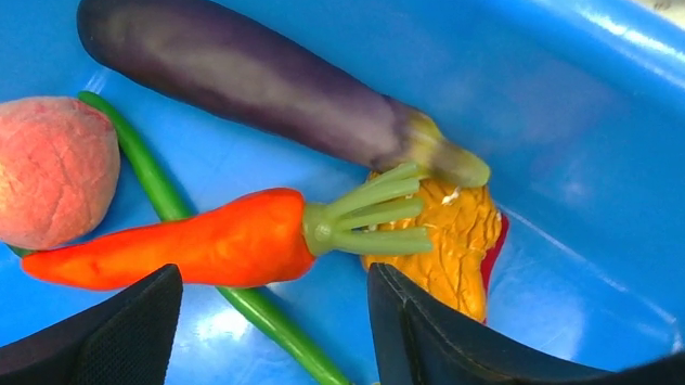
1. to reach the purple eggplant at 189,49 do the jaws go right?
No.
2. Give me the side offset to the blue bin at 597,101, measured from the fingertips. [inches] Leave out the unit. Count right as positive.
3.5
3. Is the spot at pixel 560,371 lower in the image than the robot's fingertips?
Yes.
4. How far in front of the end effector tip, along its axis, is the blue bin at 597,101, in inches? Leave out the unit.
0.9
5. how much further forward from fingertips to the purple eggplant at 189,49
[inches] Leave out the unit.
4.3
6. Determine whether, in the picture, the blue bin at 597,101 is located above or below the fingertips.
Above.
